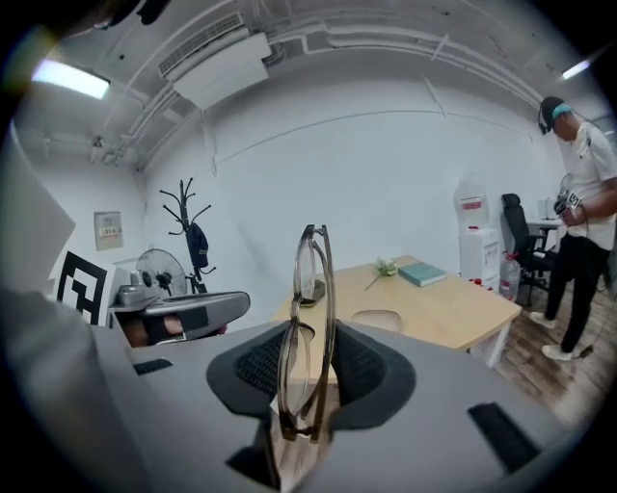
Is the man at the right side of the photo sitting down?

No, he's standing.

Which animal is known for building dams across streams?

The beaver is known for building dams across streams.

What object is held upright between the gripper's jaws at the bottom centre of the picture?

It is a pair of glasses.

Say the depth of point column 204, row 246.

About 943 mm.

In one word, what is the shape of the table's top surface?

Rectangular

